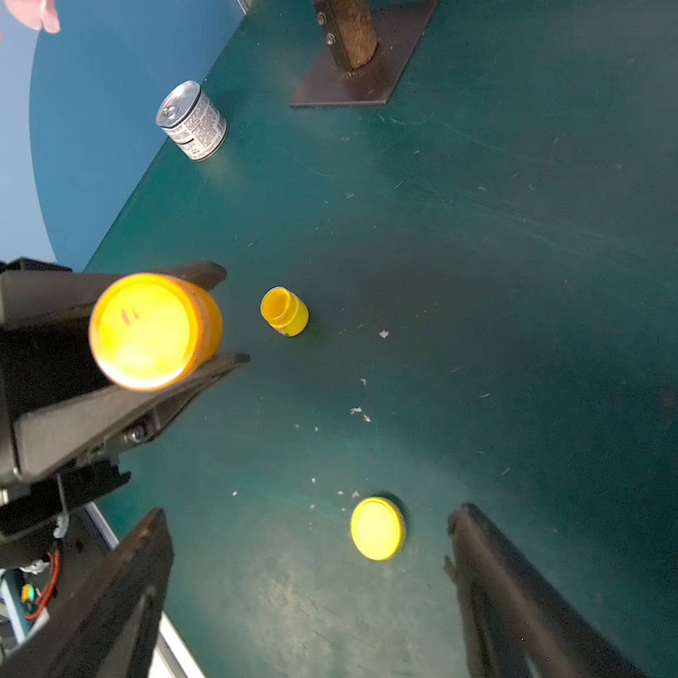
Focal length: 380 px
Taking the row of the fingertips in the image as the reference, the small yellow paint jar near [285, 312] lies above it.
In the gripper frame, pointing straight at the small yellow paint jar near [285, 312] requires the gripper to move down.
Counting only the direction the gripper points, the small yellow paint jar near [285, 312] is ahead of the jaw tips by 22.8 centimetres.
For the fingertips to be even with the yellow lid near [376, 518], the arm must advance 10.6 centimetres.
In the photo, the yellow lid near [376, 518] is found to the right of the gripper.
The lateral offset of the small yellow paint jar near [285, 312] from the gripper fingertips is 1.7 centimetres to the left.
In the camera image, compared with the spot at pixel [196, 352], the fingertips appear lower.
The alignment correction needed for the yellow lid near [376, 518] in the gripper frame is 4.7 centimetres to the right and 13.3 centimetres down.
